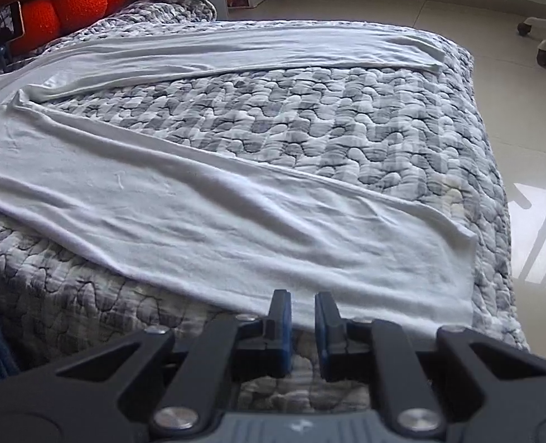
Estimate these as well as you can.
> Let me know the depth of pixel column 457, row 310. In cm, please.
roughly 19.7 cm
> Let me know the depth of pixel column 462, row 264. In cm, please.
roughly 21.7 cm
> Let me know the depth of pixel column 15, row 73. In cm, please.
roughly 54.3 cm
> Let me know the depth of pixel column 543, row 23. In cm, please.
roughly 134.9 cm
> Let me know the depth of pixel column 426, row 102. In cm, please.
roughly 33.7 cm
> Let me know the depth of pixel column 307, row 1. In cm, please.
roughly 193.4 cm
